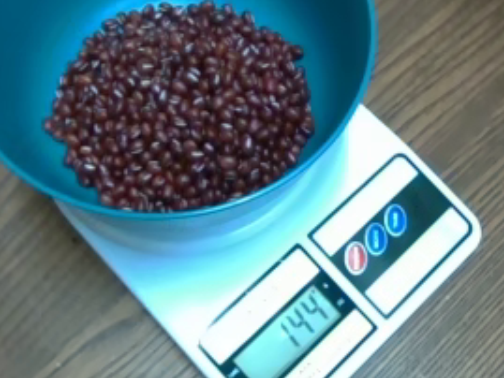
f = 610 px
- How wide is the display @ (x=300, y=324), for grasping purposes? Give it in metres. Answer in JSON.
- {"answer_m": 0.021}
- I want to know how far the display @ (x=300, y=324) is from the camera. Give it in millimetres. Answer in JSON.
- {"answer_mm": 290}
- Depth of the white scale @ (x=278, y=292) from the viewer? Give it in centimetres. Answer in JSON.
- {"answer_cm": 29.1}
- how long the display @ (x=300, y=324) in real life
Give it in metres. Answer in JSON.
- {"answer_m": 0.052}
